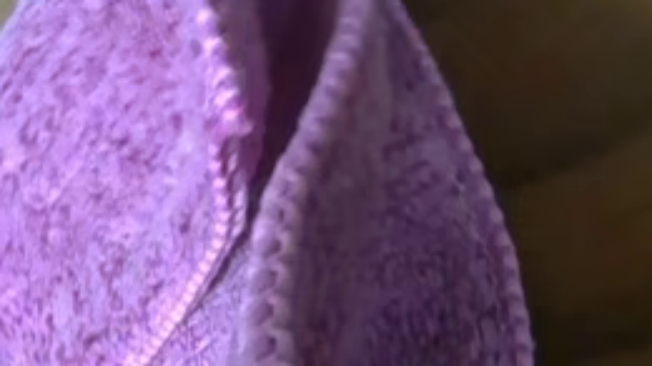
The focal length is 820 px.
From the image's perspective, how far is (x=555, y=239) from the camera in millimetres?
91

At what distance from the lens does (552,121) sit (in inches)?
3.67

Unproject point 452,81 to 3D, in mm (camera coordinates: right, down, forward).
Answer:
(15, -13, 102)

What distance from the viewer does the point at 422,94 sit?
97 millimetres

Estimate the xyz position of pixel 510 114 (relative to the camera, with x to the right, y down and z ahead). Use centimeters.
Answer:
(2.1, -0.8, 9.7)

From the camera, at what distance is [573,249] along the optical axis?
0.09 meters

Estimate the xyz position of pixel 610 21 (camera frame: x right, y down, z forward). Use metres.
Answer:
(0.031, -0.017, 0.090)

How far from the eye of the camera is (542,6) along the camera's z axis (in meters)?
0.10

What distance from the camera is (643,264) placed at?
0.280 ft

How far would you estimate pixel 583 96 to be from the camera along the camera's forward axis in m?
0.09

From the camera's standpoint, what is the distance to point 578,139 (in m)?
0.09

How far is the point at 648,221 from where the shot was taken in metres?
0.09
